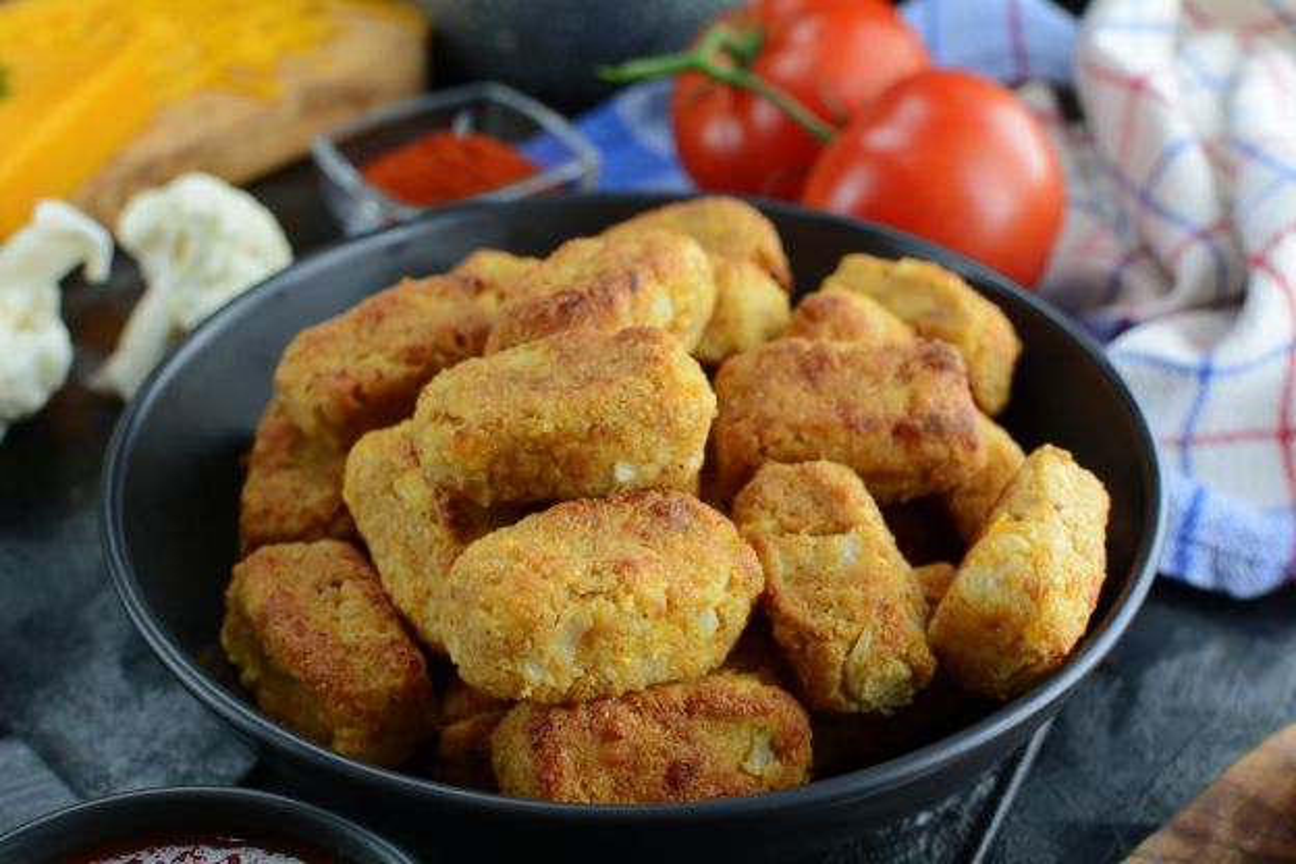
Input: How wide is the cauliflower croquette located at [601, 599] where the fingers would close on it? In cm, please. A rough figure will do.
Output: 4 cm
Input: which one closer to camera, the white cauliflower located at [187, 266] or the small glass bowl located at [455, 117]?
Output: The white cauliflower
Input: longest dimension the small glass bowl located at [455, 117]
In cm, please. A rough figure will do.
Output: 8 cm
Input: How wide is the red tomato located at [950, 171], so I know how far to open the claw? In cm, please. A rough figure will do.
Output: 7 cm
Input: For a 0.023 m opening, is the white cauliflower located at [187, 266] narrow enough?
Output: No
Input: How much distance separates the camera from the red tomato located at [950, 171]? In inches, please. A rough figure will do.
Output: 24 in
